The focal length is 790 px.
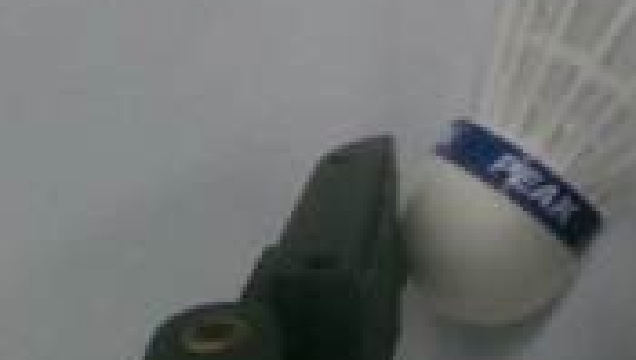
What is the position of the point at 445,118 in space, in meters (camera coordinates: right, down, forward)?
(0.021, -0.010, 0.128)

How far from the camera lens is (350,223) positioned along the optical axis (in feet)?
0.262

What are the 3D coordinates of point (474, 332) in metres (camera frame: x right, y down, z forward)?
(0.024, 0.023, 0.118)

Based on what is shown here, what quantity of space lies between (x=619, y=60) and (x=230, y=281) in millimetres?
63

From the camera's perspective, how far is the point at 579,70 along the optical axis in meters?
0.093

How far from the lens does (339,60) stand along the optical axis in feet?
0.431

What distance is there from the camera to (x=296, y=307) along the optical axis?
0.236ft

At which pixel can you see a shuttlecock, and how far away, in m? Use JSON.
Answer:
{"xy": [626, 100], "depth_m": 0.094}

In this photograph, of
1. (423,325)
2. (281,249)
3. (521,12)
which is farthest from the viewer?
(423,325)

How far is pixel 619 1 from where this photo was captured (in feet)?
0.304

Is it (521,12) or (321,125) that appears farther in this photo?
(321,125)

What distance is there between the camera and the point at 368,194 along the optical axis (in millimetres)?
86

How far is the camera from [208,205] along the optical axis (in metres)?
0.123

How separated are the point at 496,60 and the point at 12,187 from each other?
73mm

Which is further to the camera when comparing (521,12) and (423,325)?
(423,325)

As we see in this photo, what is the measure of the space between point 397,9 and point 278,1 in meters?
0.020

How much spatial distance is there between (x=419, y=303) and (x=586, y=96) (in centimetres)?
4.2

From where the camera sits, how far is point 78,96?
0.421ft
